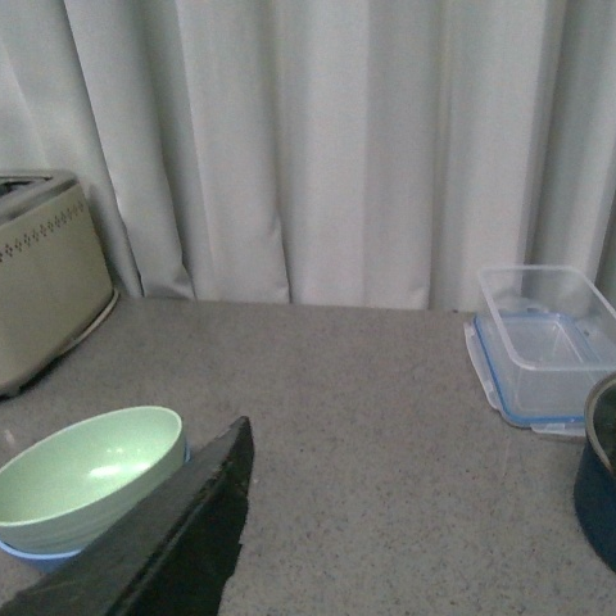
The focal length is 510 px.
(1) The gripper needs to line up with the green bowl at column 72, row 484; what side-to-side move does that take?
A: left 249 millimeters
B: right 249 millimeters
Solution: A: left 249 millimeters
(2) would 500 millimeters of forward travel leave the gripper short of the green bowl
A: No
B: Yes
Solution: A: No
